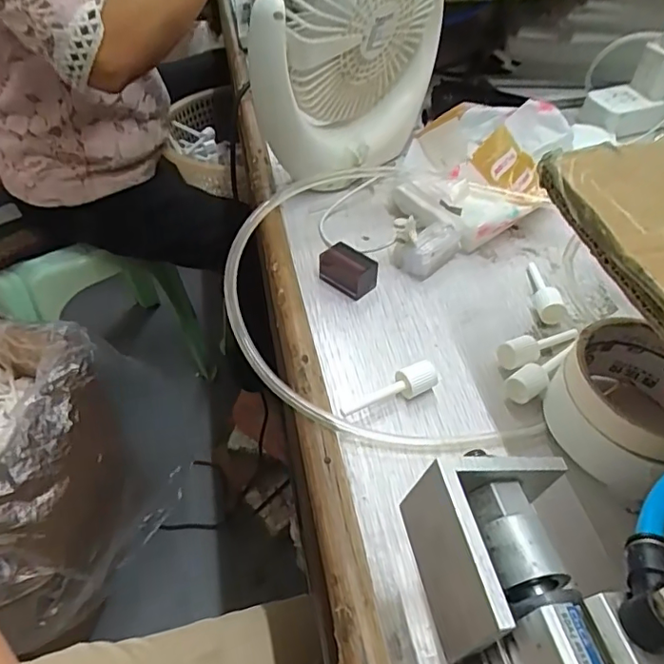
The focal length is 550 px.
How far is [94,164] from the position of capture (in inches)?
30.31

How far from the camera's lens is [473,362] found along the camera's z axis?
36.5 cm

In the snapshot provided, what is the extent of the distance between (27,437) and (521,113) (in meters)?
0.593

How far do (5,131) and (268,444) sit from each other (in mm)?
640

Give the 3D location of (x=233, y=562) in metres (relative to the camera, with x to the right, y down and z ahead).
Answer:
(-0.173, 0.406, 0.965)

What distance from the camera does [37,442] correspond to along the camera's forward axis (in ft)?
1.979

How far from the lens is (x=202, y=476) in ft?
3.679

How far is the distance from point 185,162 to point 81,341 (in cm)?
32.6

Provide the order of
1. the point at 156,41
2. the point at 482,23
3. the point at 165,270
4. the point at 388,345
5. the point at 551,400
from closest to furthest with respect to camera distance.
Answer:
the point at 551,400, the point at 388,345, the point at 156,41, the point at 482,23, the point at 165,270

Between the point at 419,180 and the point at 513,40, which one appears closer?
the point at 419,180

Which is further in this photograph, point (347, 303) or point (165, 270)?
point (165, 270)

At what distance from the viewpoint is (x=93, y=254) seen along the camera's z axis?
2.910 ft

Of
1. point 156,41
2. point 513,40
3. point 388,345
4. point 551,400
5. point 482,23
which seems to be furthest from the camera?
point 482,23

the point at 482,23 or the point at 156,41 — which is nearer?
the point at 156,41

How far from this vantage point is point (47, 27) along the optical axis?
53.6cm

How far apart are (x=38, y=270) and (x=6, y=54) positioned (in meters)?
0.328

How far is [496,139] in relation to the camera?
0.451m

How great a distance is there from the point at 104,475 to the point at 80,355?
15.0 centimetres

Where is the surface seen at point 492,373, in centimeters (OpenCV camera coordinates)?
(10.4, 2.7, 35.7)

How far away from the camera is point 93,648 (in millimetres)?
410

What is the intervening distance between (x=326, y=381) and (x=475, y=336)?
0.111 metres

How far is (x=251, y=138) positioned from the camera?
1.798 ft

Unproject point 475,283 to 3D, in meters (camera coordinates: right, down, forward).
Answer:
(0.109, -0.037, 0.419)
